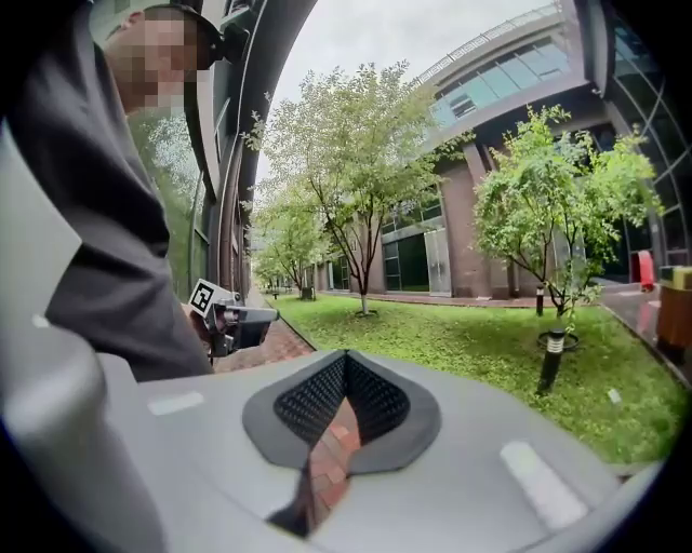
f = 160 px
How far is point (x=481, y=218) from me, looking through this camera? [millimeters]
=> Maybe 1874 millimeters.
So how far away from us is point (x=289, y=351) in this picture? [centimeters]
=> Its depth is about 236.3 centimeters.
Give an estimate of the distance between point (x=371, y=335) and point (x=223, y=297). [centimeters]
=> Looks like 273.5 centimeters.
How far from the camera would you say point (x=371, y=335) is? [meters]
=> Approximately 2.747 meters.
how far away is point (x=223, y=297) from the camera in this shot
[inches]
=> Depth: 11.7 inches.
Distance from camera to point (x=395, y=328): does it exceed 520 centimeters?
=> no
